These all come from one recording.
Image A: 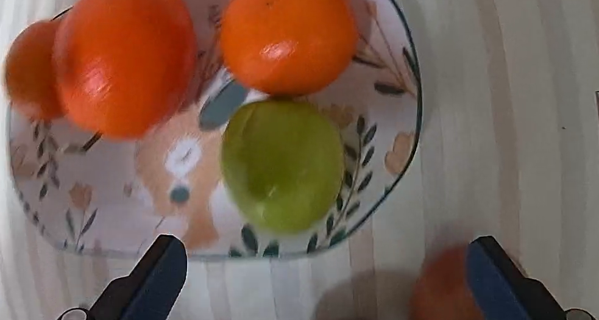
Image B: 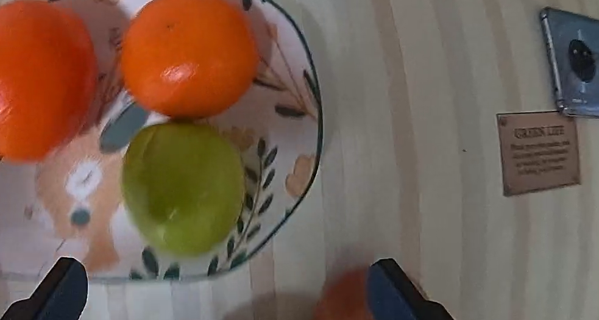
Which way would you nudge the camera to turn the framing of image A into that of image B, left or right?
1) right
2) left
1) right
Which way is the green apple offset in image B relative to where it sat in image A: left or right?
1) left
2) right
1) left
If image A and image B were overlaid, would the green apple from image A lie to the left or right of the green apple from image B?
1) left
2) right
2) right
